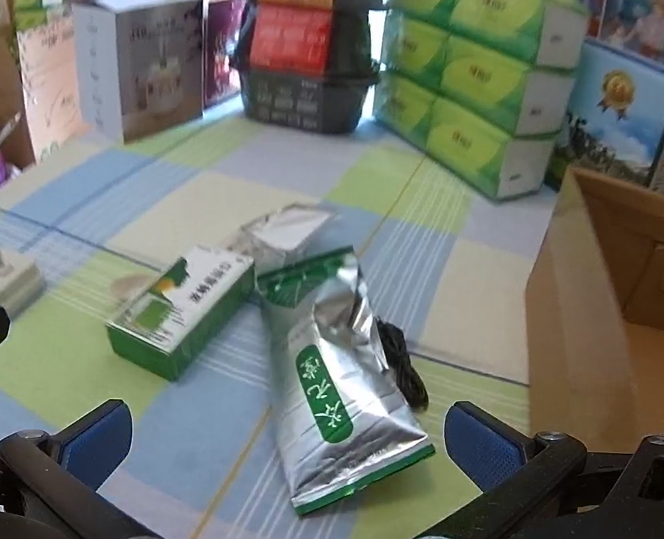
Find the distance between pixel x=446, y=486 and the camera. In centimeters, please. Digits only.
27.4

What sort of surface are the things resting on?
A checked, multicoloured tablecloth

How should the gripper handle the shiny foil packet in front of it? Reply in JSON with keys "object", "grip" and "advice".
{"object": "shiny foil packet", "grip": "gentle", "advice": "Close the fingers slowly around the middle of the packet and avoid squeezing hard, so it doesn't burst or tear."}

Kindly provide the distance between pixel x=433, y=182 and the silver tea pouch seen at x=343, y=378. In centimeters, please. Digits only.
36.1

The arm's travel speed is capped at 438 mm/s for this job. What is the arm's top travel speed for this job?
438 mm/s

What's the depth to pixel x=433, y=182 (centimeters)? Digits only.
58.0

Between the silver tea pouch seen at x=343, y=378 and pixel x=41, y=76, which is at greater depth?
pixel x=41, y=76

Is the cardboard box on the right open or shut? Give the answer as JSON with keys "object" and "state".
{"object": "cardboard box on the right", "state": "open"}

